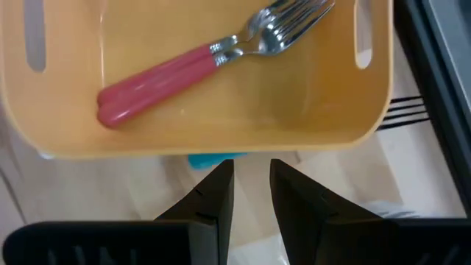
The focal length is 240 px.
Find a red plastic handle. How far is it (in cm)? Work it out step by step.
Location: (118, 90)
Endpoints: (97, 100), (210, 51)
Size in the image = √((210 - 97)² + (100 - 51)²) = 123 px
Physical size ≈ 9.3 cm
Distance = focal length × physical size / size in the image = 240 × 9.3 / 123 = 18.1 cm
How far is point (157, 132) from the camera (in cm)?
19.1
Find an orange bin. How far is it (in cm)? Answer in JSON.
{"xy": [296, 100], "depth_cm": 19.8}
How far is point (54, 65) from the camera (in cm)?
14.4
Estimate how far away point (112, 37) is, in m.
0.19
